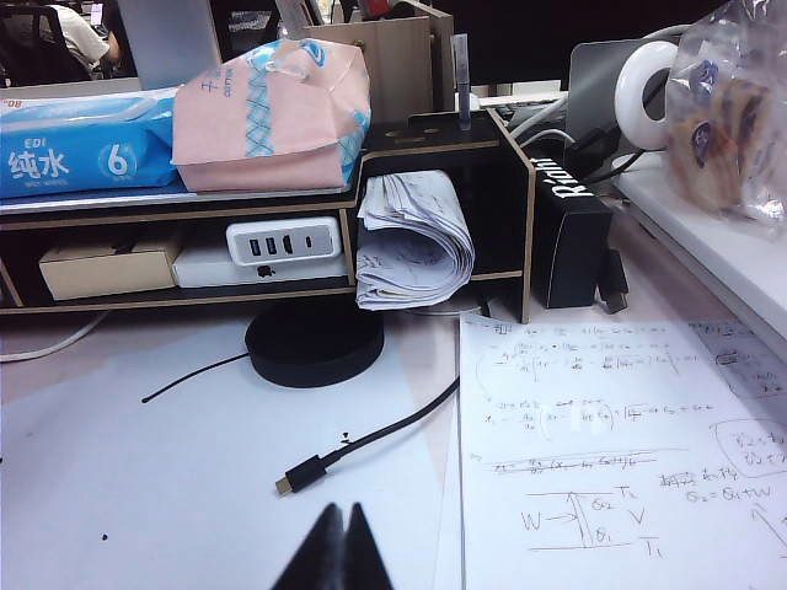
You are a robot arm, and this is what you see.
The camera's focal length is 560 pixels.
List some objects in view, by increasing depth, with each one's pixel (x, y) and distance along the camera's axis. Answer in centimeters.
1. white paper with handwriting: [600, 456], 30.3 cm
2. pink tissue package: [283, 114], 35.4 cm
3. blue wet wipes package: [48, 145], 36.5 cm
4. white power strip: [262, 242], 38.8 cm
5. black round disc: [317, 341], 39.0 cm
6. clear plastic snack bag: [726, 108], 39.9 cm
7. black box: [572, 225], 39.9 cm
8. cardboard box: [103, 263], 40.1 cm
9. white tape roll: [640, 129], 47.8 cm
10. black desk shelf: [492, 177], 49.4 cm

